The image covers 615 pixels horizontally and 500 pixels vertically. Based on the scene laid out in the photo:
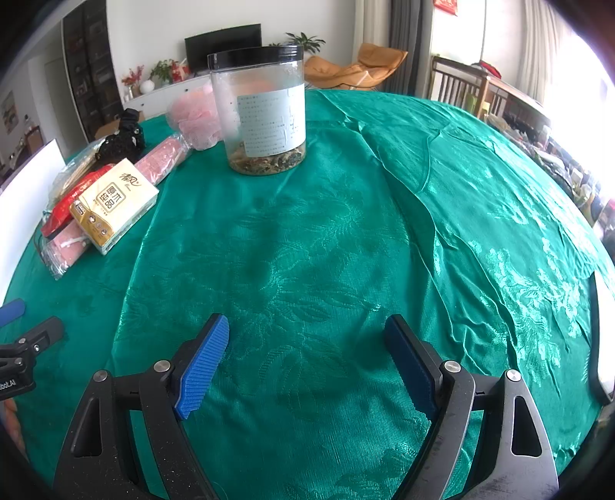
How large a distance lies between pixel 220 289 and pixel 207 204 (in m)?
0.089

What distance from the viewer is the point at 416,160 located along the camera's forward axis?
0.761 feet

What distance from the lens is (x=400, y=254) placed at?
148mm

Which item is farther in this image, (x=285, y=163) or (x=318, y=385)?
(x=285, y=163)

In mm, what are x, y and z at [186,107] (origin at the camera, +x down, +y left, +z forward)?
(-168, 135, 209)

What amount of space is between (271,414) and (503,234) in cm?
23.1

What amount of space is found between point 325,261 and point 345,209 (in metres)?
0.054

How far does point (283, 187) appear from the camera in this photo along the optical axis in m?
0.197

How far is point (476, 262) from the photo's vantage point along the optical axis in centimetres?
14.0

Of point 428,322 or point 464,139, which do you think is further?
point 464,139

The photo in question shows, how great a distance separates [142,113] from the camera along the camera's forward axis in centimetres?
196.0

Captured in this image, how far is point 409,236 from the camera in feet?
0.517

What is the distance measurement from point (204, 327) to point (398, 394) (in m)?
0.097

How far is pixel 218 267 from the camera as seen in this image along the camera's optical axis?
0.475 ft

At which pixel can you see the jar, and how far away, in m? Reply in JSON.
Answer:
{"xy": [261, 112], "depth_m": 0.165}

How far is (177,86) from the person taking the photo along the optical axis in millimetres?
1886

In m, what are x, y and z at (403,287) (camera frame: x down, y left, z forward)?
(0.020, -0.059, 0.132)

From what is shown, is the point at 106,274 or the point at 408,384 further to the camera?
the point at 106,274
